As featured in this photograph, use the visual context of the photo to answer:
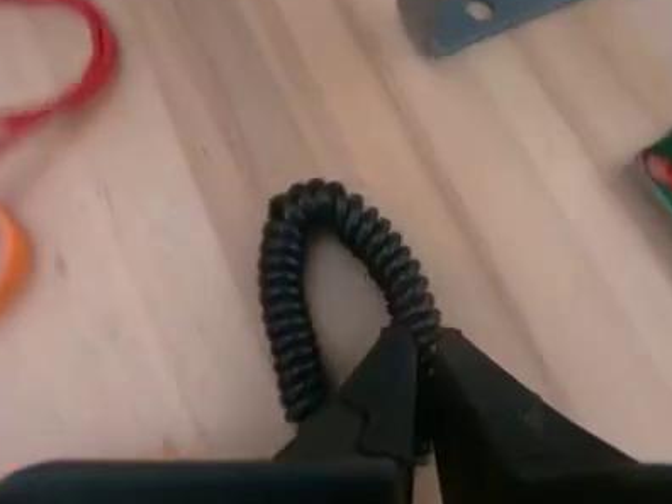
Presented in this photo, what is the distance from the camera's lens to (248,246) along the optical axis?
0.393ft

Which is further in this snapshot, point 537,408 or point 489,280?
point 489,280

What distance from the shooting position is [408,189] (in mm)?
124

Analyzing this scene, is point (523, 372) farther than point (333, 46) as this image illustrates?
No

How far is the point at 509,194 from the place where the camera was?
0.406 ft

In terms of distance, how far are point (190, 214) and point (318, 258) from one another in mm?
29

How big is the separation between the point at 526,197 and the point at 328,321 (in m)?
0.053

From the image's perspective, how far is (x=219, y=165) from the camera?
0.411 feet

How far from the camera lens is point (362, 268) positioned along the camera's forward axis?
0.119 metres

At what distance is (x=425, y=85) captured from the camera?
13.1 cm

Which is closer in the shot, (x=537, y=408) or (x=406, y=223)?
(x=537, y=408)

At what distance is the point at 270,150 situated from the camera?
0.126m

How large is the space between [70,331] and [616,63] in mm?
141

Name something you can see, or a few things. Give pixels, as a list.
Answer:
- black coiled band (285, 296)

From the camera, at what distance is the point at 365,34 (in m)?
0.135

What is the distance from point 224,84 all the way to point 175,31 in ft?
0.061

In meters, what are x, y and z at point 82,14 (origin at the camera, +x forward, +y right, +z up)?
(0.135, -0.060, 0.057)

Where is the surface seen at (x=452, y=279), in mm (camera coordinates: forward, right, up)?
(118, 25, -6)
